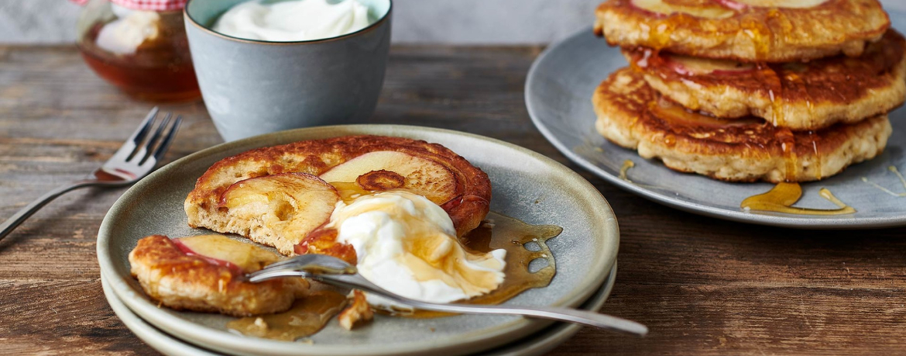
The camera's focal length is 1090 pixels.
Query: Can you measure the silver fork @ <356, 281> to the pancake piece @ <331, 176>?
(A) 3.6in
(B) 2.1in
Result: A
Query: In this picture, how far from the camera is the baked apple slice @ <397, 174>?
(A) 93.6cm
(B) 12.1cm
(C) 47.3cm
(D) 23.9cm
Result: C
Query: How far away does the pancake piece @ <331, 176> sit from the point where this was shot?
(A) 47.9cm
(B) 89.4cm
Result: A
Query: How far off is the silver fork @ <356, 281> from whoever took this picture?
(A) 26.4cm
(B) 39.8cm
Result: B
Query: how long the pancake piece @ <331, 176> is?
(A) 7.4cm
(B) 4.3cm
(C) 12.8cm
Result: C
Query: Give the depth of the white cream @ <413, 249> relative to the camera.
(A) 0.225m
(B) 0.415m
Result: B
